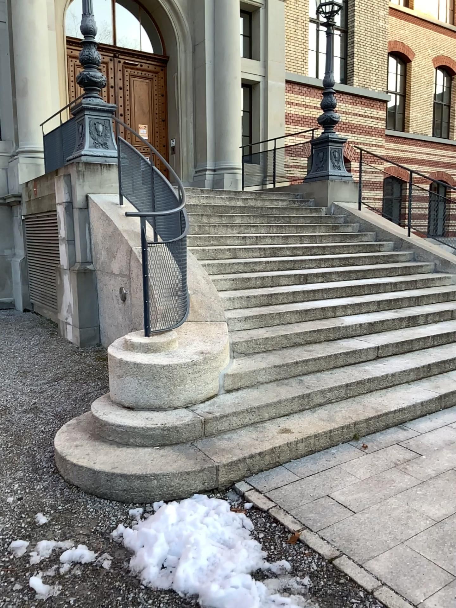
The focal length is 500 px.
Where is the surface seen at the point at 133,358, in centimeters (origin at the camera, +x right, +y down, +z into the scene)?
(-63, 41, 339)

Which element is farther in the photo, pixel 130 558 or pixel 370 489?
pixel 370 489

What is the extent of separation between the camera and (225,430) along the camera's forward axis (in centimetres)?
337

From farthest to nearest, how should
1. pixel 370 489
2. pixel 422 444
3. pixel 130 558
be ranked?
1. pixel 422 444
2. pixel 370 489
3. pixel 130 558

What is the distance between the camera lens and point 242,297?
497cm

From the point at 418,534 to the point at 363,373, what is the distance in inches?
72.3

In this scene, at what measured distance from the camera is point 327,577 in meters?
2.26

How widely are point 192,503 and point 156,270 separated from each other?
5.59ft

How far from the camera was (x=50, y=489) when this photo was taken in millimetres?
2986

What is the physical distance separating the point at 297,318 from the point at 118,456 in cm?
240

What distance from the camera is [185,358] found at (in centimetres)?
350

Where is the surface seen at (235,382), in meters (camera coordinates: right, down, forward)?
(0.06, 0.65, 3.82)

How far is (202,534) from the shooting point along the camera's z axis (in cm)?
245

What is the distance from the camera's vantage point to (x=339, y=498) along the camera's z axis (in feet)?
9.36

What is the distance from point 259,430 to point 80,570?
145 centimetres

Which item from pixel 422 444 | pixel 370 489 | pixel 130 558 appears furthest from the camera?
pixel 422 444

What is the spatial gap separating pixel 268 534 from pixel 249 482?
514 mm

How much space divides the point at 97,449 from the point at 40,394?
1584 millimetres

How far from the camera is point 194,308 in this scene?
438 cm

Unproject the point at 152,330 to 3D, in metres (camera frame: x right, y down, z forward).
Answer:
(-0.58, 0.26, 3.91)

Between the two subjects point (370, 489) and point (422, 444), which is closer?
point (370, 489)

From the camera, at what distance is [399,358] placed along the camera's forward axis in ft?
15.1
